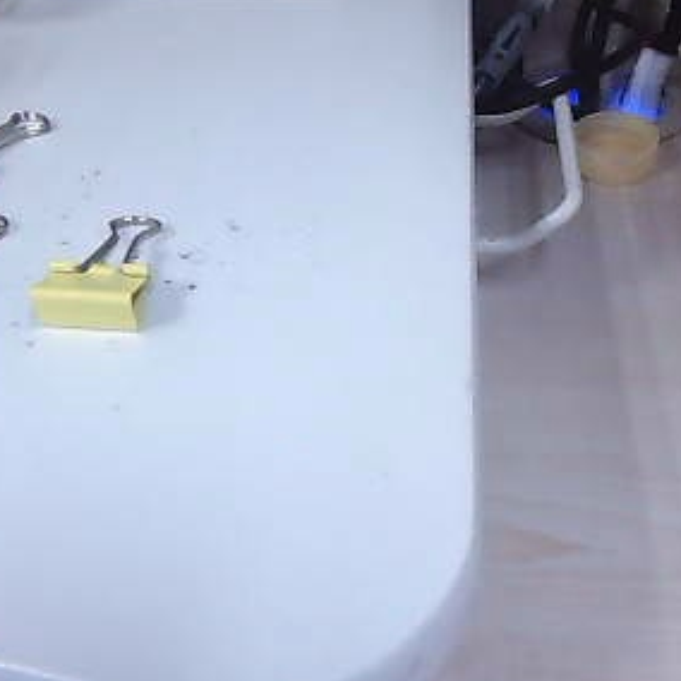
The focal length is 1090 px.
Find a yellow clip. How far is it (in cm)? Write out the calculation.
Position in the image: (89, 293)
Opposite edges: (50, 268), (148, 274)
Size in pixels = sqrt((148 - 50)^2 + (274 - 268)^2) = 98 px
Real size: about 2.5 cm
Distance = focal length * real size / size in pixels = 1090 * 2.5 / 98 = 27.8 cm
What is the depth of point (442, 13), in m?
0.399
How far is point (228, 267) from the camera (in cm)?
27.9
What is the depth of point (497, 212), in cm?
39.7
